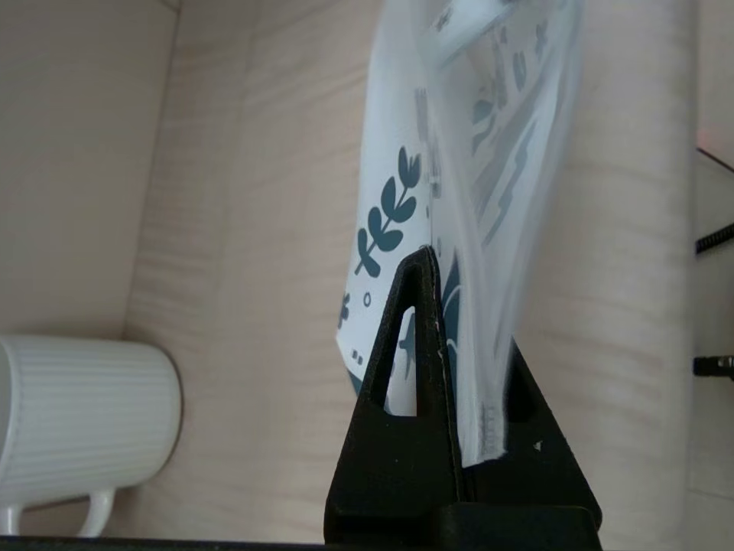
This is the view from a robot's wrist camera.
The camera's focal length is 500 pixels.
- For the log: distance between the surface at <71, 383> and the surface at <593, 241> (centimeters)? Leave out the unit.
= 27.2
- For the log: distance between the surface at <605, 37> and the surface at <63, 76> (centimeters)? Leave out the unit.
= 34.7
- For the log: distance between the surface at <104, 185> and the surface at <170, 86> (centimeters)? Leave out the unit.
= 9.7
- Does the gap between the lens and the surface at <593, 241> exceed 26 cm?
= No
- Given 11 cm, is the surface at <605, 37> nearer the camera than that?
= No
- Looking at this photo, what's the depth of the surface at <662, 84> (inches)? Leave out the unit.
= 7.8
